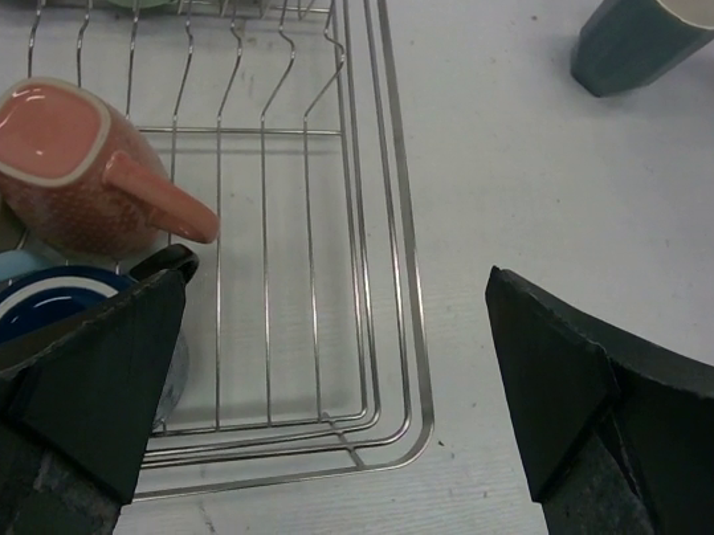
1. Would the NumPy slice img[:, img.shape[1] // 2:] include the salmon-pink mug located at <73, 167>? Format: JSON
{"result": "no"}
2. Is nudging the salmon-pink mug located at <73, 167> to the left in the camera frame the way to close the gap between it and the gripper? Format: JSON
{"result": "no"}
